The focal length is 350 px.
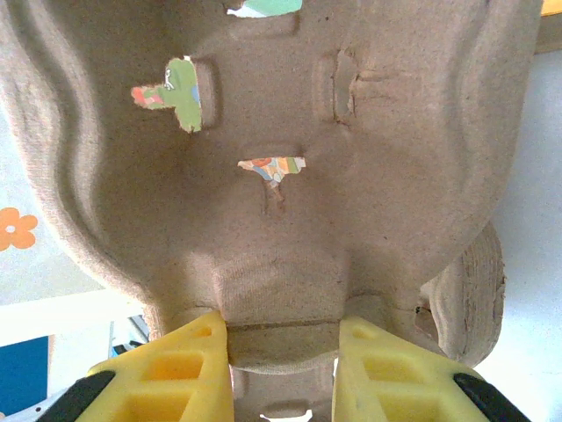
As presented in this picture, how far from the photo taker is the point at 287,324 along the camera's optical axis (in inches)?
3.31

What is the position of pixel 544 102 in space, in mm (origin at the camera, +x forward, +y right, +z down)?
(206, 160, -65)

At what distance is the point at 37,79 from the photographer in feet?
0.211

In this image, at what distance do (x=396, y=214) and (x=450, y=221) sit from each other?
0.013m

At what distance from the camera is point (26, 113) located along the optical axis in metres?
0.066

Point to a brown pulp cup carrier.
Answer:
(262, 175)

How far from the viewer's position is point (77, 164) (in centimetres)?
7.2

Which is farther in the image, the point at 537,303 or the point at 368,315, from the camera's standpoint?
the point at 537,303

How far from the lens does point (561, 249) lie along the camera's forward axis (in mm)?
202

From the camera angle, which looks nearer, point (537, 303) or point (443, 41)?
point (443, 41)

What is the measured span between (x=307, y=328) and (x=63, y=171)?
0.215 feet

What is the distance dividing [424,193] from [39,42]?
86 millimetres

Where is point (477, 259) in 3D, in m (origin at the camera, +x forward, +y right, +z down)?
(0.168, 0.097, 0.024)

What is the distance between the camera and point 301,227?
3.47 inches

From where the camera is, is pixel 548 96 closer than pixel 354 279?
No

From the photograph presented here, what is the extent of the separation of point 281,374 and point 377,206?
2.01 inches

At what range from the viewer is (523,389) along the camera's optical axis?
0.217 meters

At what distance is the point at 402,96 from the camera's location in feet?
0.266
